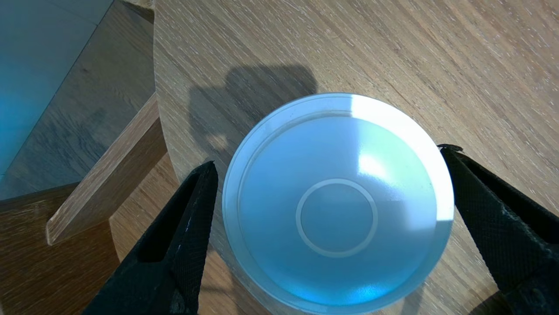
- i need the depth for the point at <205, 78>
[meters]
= 0.143
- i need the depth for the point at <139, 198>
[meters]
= 0.269
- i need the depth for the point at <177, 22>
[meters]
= 0.142
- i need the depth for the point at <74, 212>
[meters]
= 0.222
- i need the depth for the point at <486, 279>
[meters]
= 0.148
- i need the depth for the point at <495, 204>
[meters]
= 0.073
